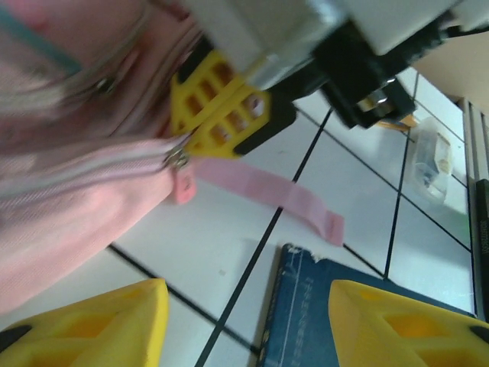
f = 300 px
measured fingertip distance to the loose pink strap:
5 in
